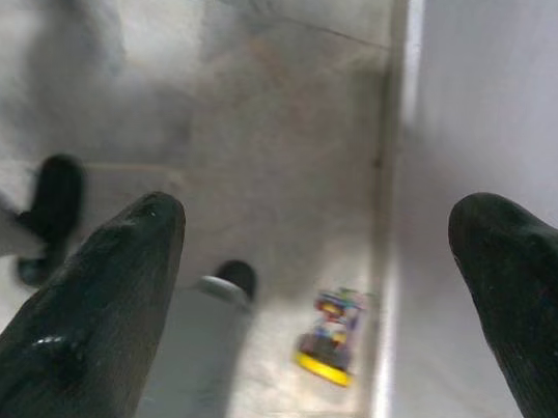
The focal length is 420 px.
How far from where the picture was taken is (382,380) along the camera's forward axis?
594mm

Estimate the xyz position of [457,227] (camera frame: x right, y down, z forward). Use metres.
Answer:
(0.042, 0.004, 0.100)

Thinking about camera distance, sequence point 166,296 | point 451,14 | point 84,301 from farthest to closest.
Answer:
1. point 451,14
2. point 166,296
3. point 84,301

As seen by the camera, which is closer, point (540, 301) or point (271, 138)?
point (540, 301)

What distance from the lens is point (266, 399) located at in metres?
0.659

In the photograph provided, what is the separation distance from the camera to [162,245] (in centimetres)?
8.3

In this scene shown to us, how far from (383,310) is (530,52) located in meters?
0.384

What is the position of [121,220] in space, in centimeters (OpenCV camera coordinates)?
(-3.0, 0.2, 8.1)

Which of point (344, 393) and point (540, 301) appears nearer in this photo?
point (540, 301)

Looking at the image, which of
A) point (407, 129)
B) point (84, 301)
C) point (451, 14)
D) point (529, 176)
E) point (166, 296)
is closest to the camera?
point (84, 301)

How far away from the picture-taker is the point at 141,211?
0.087 m

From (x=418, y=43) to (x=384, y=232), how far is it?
0.883 feet

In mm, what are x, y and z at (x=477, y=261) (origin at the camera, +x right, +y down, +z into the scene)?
(43, 11, 91)

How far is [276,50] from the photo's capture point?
2.088 ft

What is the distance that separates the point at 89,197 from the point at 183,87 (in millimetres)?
218

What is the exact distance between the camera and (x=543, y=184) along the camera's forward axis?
0.980 feet

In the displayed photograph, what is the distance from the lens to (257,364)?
2.144 feet

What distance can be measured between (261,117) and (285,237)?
185 mm

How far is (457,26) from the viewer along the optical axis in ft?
1.482

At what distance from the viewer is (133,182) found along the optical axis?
63.7 cm

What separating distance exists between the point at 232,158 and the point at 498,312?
0.577 m

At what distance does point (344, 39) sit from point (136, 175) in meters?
0.381

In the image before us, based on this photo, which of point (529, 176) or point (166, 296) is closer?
point (166, 296)
